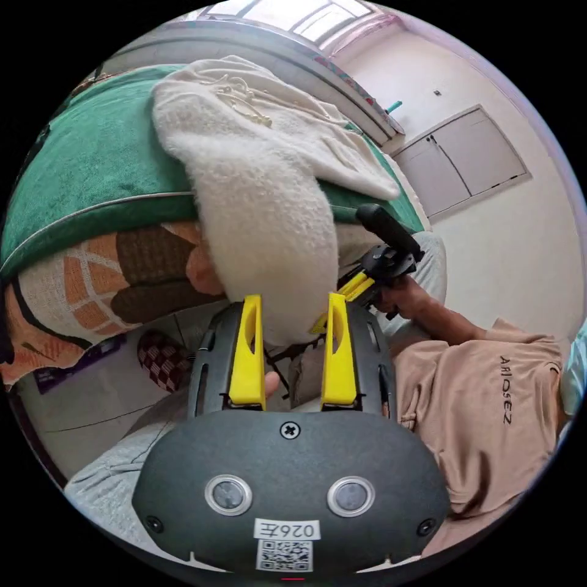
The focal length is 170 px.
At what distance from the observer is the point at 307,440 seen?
0.043 meters

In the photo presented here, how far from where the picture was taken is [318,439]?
0.141 feet

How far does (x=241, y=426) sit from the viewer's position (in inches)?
1.80

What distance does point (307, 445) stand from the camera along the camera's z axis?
4.2 centimetres

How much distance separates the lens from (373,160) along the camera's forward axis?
0.364 meters

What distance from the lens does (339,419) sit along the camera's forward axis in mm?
48
